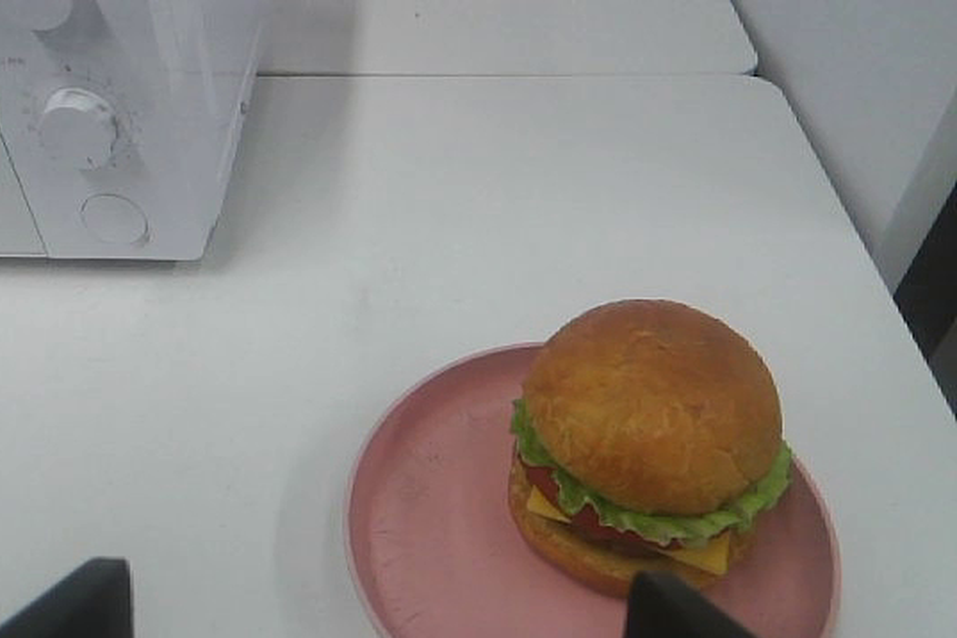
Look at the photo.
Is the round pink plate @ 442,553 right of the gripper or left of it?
right
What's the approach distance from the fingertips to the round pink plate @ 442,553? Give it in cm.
23.9
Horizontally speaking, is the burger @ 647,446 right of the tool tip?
Yes.
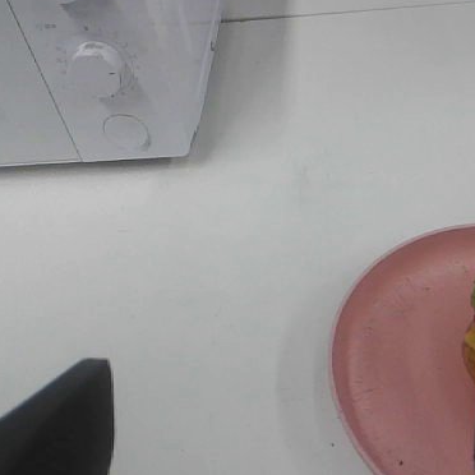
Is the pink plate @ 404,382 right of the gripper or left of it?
right
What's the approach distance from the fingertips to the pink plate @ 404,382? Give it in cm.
22.2
